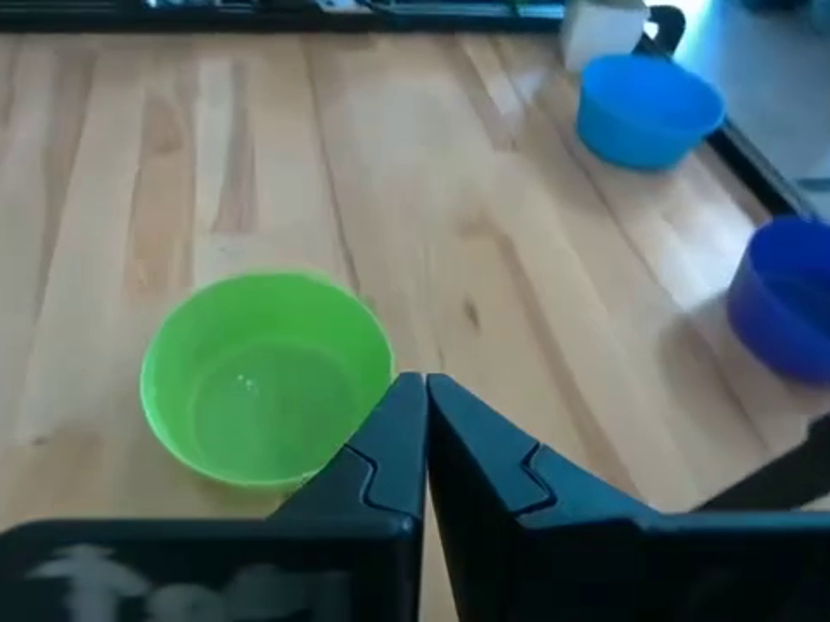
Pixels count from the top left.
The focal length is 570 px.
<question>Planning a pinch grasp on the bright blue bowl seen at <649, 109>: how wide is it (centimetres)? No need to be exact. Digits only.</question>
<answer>11</answer>
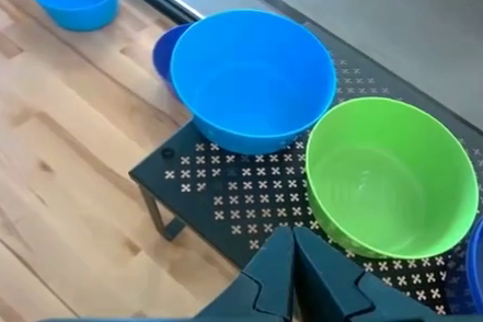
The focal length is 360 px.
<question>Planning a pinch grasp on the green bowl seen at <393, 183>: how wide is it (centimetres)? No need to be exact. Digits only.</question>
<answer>11</answer>
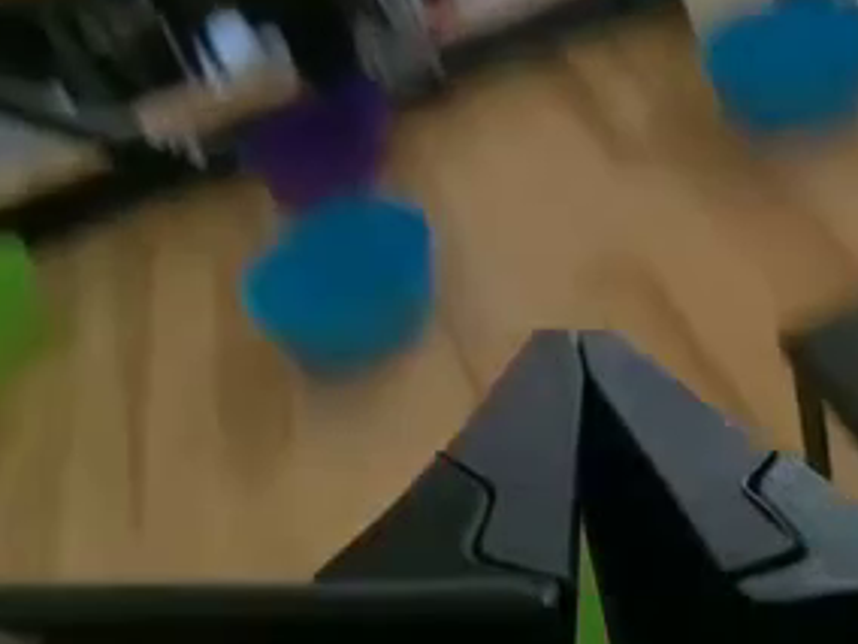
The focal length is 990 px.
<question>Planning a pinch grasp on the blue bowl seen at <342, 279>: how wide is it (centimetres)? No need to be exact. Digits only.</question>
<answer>11</answer>
